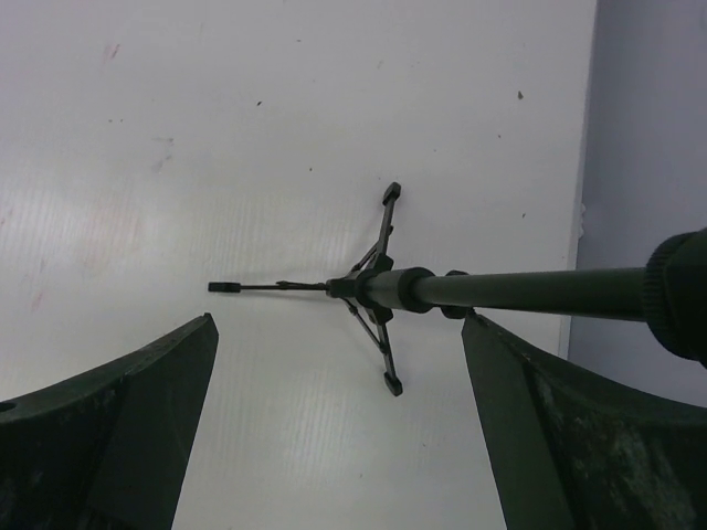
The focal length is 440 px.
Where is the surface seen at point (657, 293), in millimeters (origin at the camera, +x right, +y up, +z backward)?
(52, -4, -74)

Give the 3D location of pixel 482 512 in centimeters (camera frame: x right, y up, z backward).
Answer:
(10.3, -20.1, -35.2)

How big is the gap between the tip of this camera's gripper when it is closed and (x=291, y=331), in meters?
0.192

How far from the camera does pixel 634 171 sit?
1.195 feet

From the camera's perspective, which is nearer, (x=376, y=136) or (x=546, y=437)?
(x=546, y=437)

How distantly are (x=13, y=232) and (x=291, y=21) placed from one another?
26.0 cm

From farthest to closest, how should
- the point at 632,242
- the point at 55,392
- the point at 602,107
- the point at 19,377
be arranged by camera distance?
1. the point at 602,107
2. the point at 632,242
3. the point at 19,377
4. the point at 55,392

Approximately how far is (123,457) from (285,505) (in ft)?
0.905

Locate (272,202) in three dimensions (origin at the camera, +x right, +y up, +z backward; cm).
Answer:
(-6.5, 5.0, -33.6)

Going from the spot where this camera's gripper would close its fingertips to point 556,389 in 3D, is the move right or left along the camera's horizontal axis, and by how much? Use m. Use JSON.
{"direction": "right", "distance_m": 0.044}

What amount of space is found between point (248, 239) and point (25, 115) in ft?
0.590

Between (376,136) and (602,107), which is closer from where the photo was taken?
(376,136)

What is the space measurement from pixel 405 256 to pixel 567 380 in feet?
0.877

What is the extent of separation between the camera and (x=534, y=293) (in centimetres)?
10.5

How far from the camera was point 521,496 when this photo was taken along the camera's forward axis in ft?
0.322

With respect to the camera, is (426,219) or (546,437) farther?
(426,219)

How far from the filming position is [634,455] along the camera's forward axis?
0.058 m

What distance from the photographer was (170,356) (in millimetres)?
111

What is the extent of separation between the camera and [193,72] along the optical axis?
0.330 metres

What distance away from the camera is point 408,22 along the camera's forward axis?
0.362 metres

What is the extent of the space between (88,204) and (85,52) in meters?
0.114

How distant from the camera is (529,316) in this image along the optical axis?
368 millimetres

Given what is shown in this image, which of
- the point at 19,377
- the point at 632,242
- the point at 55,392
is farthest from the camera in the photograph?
the point at 632,242

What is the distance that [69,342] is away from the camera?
0.306 m

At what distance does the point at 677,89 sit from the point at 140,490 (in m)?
0.430

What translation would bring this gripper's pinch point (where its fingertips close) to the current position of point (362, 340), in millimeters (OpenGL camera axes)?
(11, -38, -193)

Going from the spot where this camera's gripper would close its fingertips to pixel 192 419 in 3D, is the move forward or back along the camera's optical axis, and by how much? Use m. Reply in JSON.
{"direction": "back", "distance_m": 0.022}
